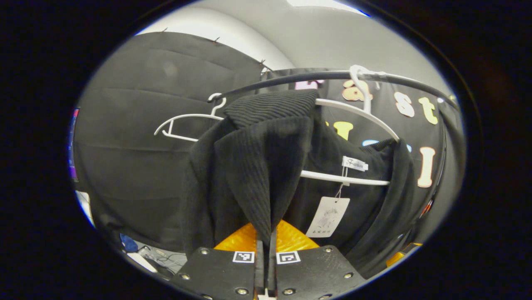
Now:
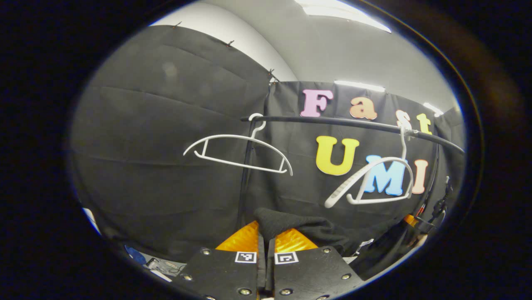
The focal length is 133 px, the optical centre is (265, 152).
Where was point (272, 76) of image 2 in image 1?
[264, 67]
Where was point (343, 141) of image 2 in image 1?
[335, 124]
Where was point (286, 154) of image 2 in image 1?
hidden
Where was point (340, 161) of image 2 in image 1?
hidden
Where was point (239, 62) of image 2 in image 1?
[226, 55]
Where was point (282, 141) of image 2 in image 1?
hidden
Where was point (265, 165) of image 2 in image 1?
hidden
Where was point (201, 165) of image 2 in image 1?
[188, 152]
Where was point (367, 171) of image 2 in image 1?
moved
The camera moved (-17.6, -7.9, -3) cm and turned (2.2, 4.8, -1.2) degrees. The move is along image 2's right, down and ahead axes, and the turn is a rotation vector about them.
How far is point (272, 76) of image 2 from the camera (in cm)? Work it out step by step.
Match in image 1: (264, 67)
Lens distortion: too large to triangulate
Depth by eye ≈ 132.5 cm
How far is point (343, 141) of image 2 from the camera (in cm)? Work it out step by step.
Match in image 1: (335, 124)
Lens distortion: too large to triangulate
Depth by eye ≈ 89.2 cm
